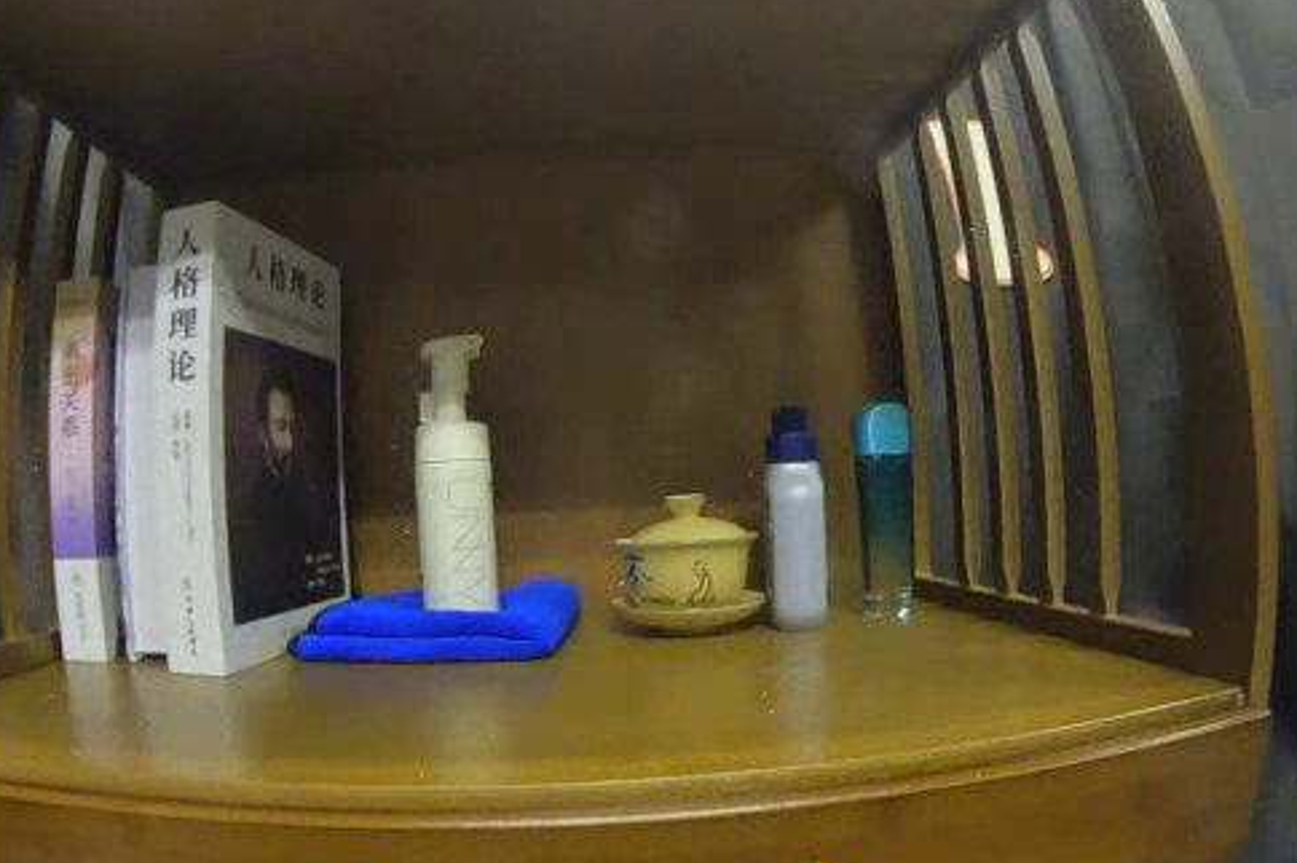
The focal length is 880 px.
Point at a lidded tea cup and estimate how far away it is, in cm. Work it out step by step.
Pixel: (690, 564)
Edges: (621, 579), (750, 554)
Size in the image = sqrt((750 - 621)^2 + (579 - 554)^2) = 131 px
True size ≈ 7.2 cm
Distance = focal length * true size / size in the image = 880 * 7.2 / 131 = 48.4 cm
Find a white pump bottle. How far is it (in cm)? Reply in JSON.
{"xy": [454, 478], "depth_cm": 49.0}
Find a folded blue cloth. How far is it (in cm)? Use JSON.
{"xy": [435, 625], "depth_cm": 43.7}
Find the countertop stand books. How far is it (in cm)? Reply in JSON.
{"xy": [226, 440], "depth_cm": 41.0}
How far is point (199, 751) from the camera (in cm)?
26.7
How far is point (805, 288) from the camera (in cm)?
60.8
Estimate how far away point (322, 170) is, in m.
0.57
